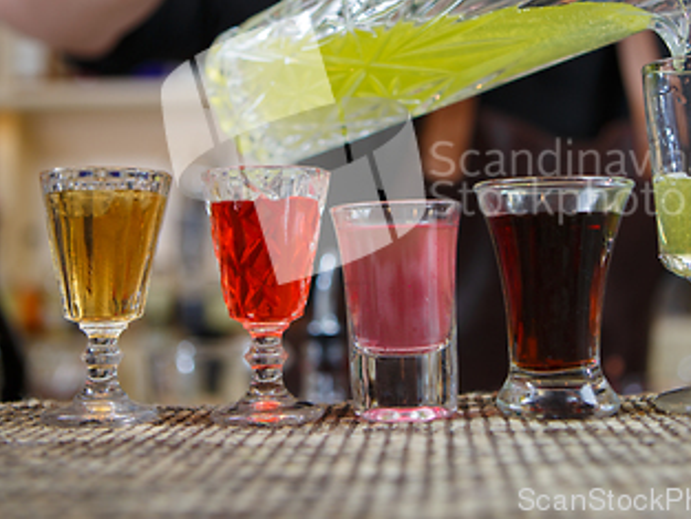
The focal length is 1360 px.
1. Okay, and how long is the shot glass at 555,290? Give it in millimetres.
76
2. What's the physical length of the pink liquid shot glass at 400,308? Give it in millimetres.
69
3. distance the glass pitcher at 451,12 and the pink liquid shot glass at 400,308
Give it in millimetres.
102
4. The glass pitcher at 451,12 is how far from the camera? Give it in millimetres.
456
